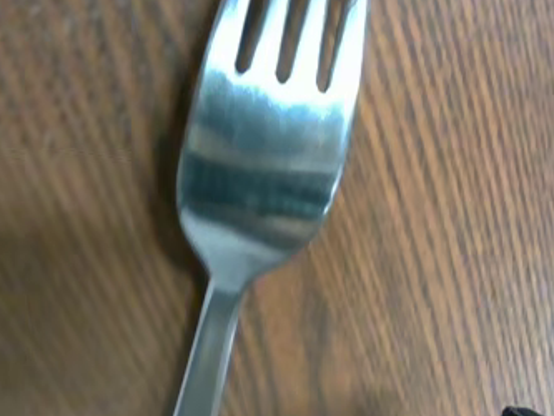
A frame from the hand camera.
[INFO] camera range to the point at column 257, row 70: 9.1 cm
[INFO] camera-to-point at column 227, row 188 distance: 9.4 cm
[INFO] direct distance the point at column 108, row 348–the point at column 257, row 70: 7.0 cm
[INFO] the point at column 15, row 315 depth: 11.4 cm
[INFO] the point at column 293, row 265 z distance from camera: 11.3 cm
[INFO] more distant of the point at column 311, row 192 / the point at column 290, row 415: the point at column 290, row 415
[INFO] sensor-to-point at column 108, row 348 distance: 11.8 cm
[INFO] Euclidean the point at column 227, row 188–the point at column 311, row 192: 1.5 cm
